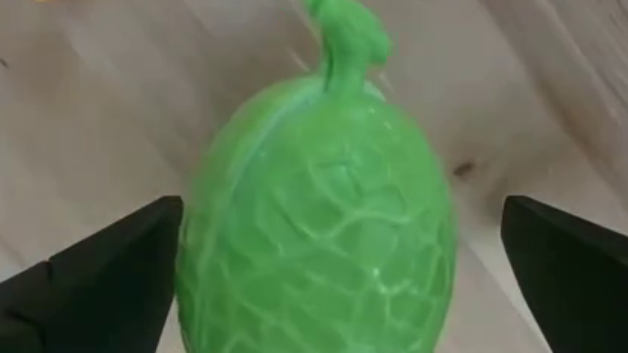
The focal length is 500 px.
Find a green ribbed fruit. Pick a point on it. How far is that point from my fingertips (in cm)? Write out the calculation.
Where the fingertips would meet: at (360, 217), depth ≈ 10.9 cm
Green ribbed fruit: at (317, 247), depth ≈ 7.9 cm
Forward = object depth − fingertip depth = 7.9 − 10.9 = -3.0 cm
Right of the fingertips ≈ -1.0 cm
Down from the fingertips ≈ 0.0 cm
Total distance = √(forward² + right² + down²) = √((-3.0)² + (-1.0)² + 0.0²) = 3.2 cm
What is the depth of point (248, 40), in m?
0.106
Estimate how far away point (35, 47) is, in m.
0.109
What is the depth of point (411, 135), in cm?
9.1
